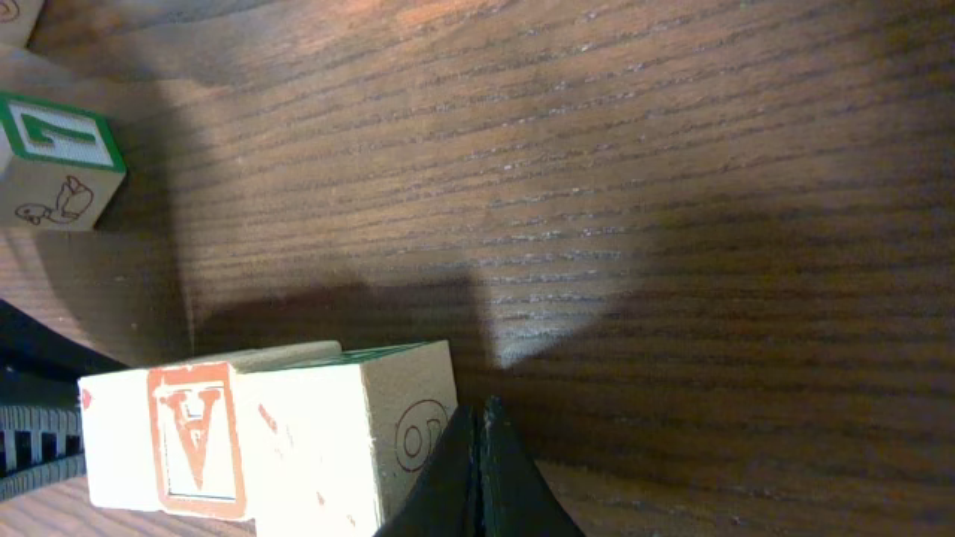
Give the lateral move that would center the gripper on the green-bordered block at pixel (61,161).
left: 13 cm
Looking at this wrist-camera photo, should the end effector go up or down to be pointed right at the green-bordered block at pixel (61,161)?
up
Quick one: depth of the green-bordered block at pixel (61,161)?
15 cm
